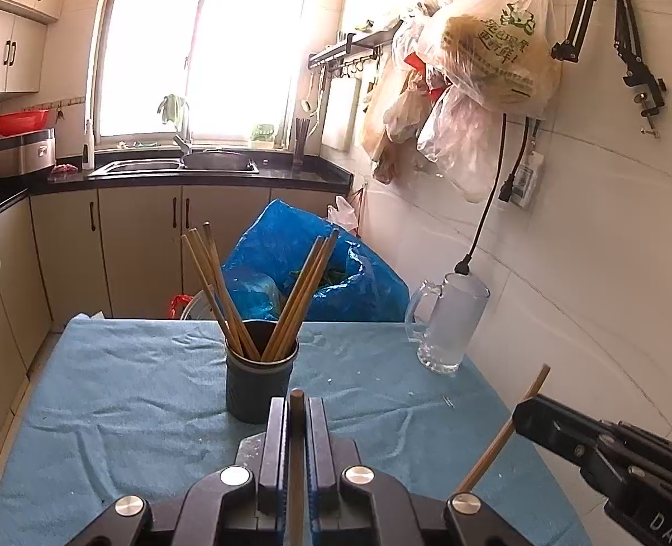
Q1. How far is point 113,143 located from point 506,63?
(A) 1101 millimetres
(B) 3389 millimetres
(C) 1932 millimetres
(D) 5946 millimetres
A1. C

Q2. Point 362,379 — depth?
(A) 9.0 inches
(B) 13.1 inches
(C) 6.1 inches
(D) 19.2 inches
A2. D

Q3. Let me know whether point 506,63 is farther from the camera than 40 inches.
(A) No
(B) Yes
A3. A

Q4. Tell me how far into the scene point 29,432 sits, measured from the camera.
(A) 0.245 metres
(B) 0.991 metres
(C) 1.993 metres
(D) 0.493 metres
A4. A

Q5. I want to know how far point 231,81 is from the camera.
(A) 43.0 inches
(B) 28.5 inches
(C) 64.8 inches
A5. C

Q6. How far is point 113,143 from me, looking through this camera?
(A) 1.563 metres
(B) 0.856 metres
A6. A

